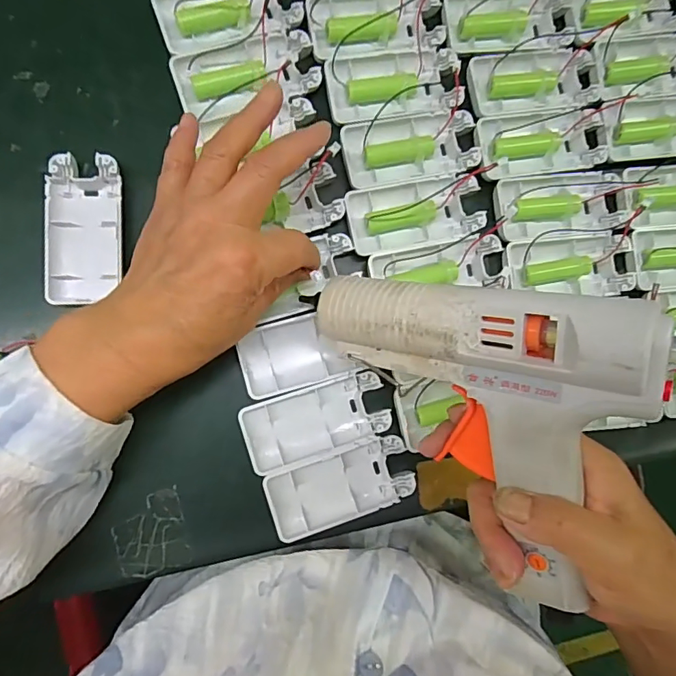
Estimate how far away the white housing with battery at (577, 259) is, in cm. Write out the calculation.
Opposite edges: (507, 278), (632, 269)
Actual size ≈ 9.0 cm
Size in pixels = √((632 − 507)² + (278 − 269)²) = 125 px
Focal length ≈ 480 px
Distance from the camera = focal length × actual size / size in pixels = 480 × 9.0 / 125 = 34.6 cm
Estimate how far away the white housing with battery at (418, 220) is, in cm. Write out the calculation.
Opposite edges: (351, 239), (486, 212)
Actual size ≈ 9.5 cm
Size in pixels = √((486 − 351)² + (239 − 212)²) = 138 px
Distance from the camera = focal length × actual size / size in pixels = 480 × 9.5 / 138 = 33.0 cm
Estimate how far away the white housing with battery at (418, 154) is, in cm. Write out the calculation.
Opposite edges: (341, 148), (474, 125)
Actual size ≈ 9.4 cm
Size in pixels = √((474 − 341)² + (148 − 125)²) = 135 px
Distance from the camera = focal length × actual size / size in pixels = 480 × 9.4 / 135 = 33.4 cm
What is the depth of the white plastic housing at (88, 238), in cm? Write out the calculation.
Opposite edges: (70, 152), (70, 306)
Actual size ≈ 9.8 cm
Size in pixels = 306 − 152 = 154 px
Distance from the camera = focal length × actual size / size in pixels = 480 × 9.8 / 154 = 30.5 cm
